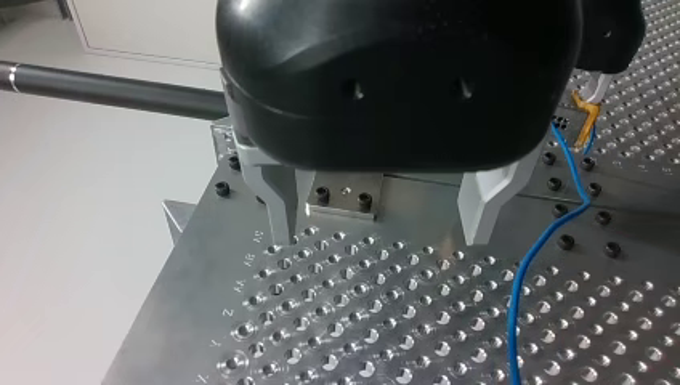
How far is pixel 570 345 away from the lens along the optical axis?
0.28m

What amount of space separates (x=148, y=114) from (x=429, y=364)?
4.911 feet

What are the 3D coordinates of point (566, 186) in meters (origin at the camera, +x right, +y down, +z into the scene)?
(0.170, -0.016, 0.375)

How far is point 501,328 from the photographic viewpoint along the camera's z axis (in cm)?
28.4

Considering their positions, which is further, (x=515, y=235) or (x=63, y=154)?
(x=63, y=154)

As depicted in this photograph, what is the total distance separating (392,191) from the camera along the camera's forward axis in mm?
361

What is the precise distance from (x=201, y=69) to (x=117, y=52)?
0.31m

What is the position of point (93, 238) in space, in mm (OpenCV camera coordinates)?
(-625, 76, 1215)

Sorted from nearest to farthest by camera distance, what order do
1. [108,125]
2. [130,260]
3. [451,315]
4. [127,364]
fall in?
[127,364] < [451,315] < [130,260] < [108,125]

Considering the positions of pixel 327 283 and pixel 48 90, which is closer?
pixel 327 283

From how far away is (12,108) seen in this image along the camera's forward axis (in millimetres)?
1535

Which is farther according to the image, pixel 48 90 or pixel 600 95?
pixel 48 90

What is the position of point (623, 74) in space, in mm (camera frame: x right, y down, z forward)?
(285, -137, 502)

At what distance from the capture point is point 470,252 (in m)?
0.32

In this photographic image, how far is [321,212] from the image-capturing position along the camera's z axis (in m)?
0.34

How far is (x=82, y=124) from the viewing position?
149.8 cm

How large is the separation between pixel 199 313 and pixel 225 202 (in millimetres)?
90

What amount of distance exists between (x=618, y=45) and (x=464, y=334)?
0.584 ft

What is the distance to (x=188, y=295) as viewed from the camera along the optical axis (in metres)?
0.29

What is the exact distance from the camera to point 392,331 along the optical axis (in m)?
0.28

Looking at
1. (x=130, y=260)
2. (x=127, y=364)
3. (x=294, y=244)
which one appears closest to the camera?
(x=127, y=364)

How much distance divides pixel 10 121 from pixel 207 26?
0.68 m

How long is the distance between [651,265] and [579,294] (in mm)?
63
